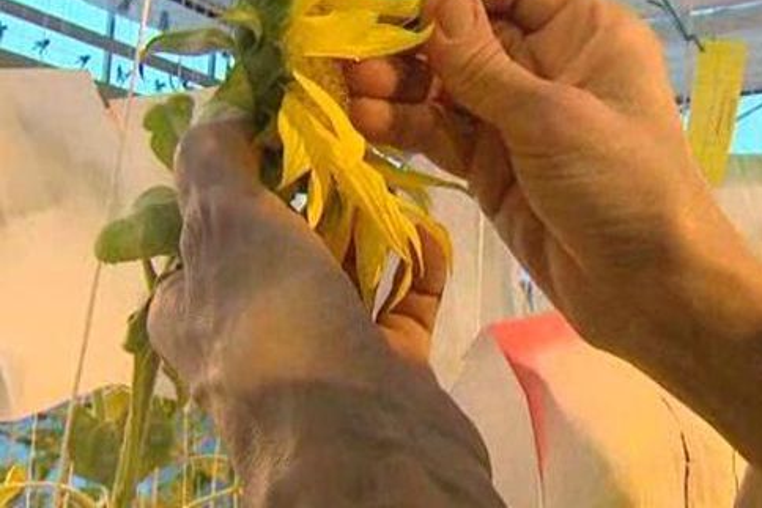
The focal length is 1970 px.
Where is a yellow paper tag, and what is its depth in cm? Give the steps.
Pixel: (715, 104)
Opposite edges: (709, 181), (723, 41)
Size in the image = √((723 - 709)² + (181 - 41)²) = 141 px
Actual size ≈ 23.1 cm
Depth = focal length × actual size / size in the image = 1970 × 23.1 / 141 = 322.7 cm
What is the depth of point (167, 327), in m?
2.421
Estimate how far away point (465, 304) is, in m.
3.522
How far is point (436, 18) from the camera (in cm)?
252.7
